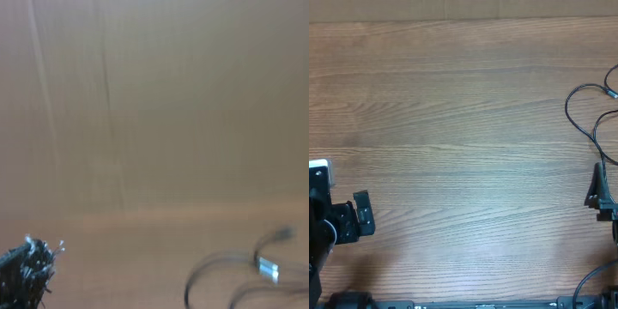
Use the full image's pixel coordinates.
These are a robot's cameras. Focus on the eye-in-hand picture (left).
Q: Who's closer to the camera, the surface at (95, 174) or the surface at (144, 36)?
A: surface at (144, 36)
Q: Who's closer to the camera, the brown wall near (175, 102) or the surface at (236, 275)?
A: surface at (236, 275)
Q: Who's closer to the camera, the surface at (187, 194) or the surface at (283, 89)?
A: surface at (283, 89)
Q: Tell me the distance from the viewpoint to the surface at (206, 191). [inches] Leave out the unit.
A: 25.5
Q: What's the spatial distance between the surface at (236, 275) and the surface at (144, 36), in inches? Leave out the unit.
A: 19.1
